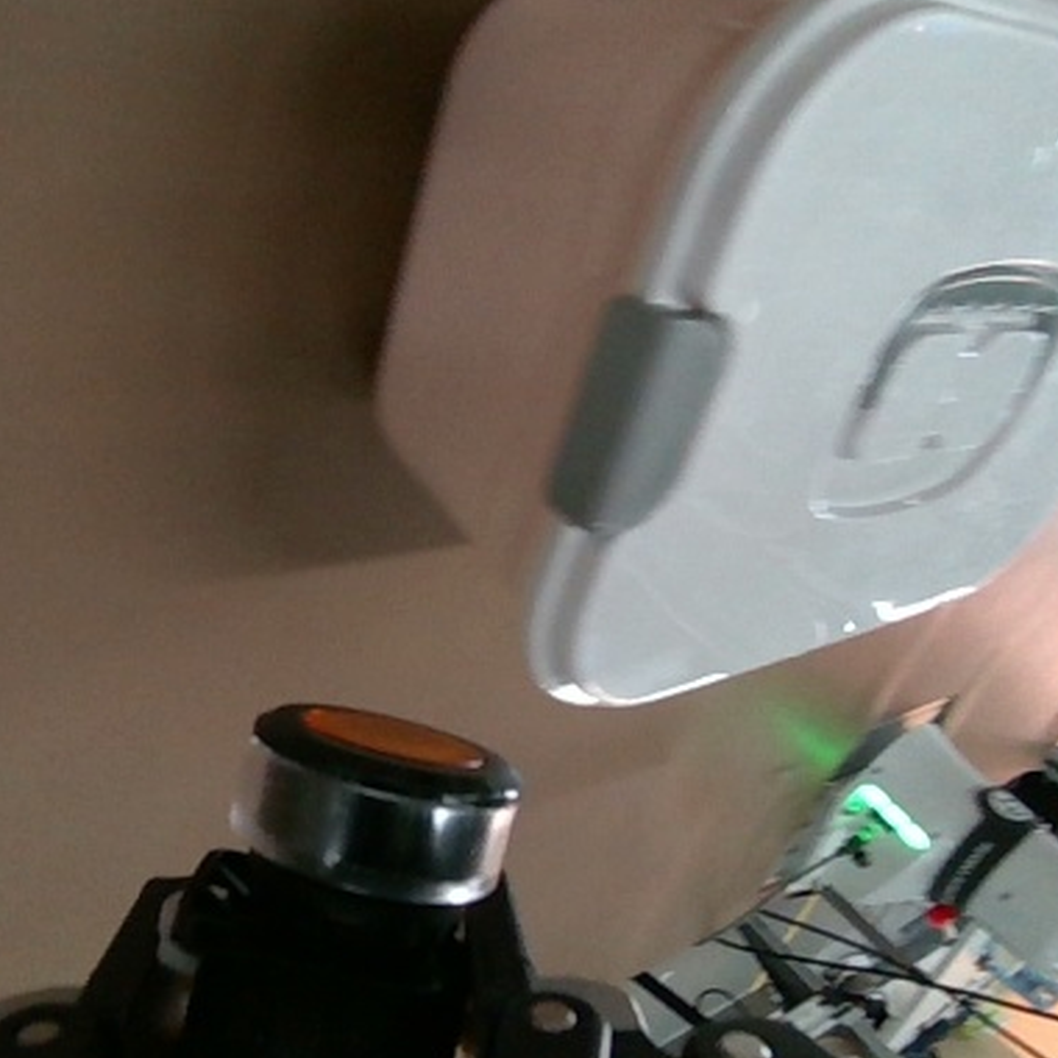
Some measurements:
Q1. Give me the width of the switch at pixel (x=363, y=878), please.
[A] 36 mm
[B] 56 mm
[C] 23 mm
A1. [A] 36 mm

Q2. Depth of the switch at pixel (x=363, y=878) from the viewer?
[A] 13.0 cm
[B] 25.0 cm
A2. [A] 13.0 cm

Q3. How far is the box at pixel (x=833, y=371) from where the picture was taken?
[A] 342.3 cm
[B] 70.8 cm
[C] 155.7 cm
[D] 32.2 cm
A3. [D] 32.2 cm

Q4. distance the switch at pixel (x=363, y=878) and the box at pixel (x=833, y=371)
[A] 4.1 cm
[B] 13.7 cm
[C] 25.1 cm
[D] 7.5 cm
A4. [C] 25.1 cm

